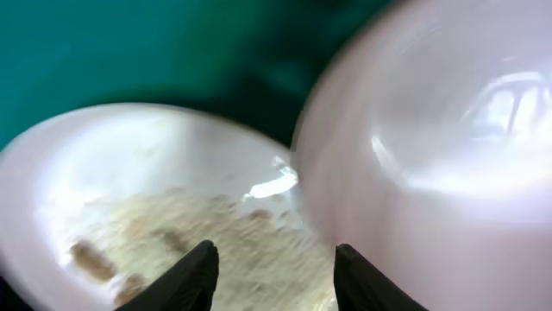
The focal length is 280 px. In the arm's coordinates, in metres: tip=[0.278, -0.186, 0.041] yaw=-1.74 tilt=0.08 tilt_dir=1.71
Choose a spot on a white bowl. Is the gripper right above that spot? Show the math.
White bowl: at (423, 147)
Going straight down, the gripper lands at: (281, 191)
Gap right in the picture ≈ 0.056 m
Gap up in the picture ≈ 0.026 m
Picture right, in the arm's axes = (cos(yaw), sin(yaw)) = (cos(-1.74), sin(-1.74)) = (-0.168, -0.986)
Picture up, in the arm's axes = (-sin(yaw), cos(yaw)) = (0.986, -0.168)
Move = gap right · picture right + gap up · picture up = 0.056 · (-0.168, -0.986) + 0.026 · (0.986, -0.168) = (0.016, -0.060) m
Goal = tip + move = (0.278, -0.186) + (0.016, -0.060) = (0.294, -0.246) m
Length of the move = √(0.016² + (-0.060)²) = 0.062 m
Lined up (within 0.02 m)? 0.062 ≥ 0.02, so no
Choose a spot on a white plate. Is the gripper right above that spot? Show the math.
White plate: at (109, 151)
Going straight down, the gripper lands at: (281, 191)
Gap right in the picture ≈ -0.078 m
Gap up in the picture ≈ 0.017 m
Picture right, in the arm's axes = (cos(yaw), sin(yaw)) = (cos(-1.74), sin(-1.74)) = (-0.168, -0.986)
Picture up, in the arm's axes = (-sin(yaw), cos(yaw)) = (0.986, -0.168)
Move = gap right · picture right + gap up · picture up = -0.078 · (-0.168, -0.986) + 0.017 · (0.986, -0.168) = (0.030, 0.074) m
Goal = tip + move = (0.278, -0.186) + (0.030, 0.074) = (0.308, -0.112) m
Length of the move = √(0.030² + 0.074²) = 0.080 m
Lined up (within 0.02 m)? 0.080 ≥ 0.02, so no
